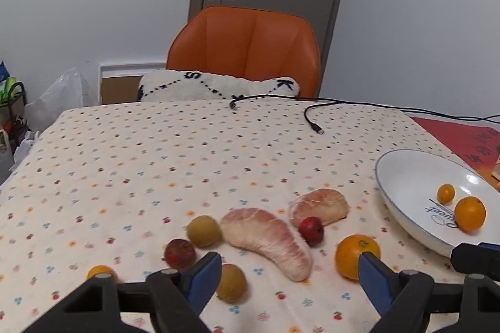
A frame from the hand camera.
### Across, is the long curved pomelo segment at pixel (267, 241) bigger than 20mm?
Yep

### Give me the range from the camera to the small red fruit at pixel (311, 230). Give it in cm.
Roughly 26cm

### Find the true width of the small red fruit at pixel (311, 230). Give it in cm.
Roughly 2cm

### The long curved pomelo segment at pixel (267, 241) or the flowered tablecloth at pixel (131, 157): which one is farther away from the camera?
The flowered tablecloth

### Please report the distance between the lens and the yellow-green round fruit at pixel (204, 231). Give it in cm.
Roughly 24cm

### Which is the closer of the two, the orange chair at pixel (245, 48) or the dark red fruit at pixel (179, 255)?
The dark red fruit

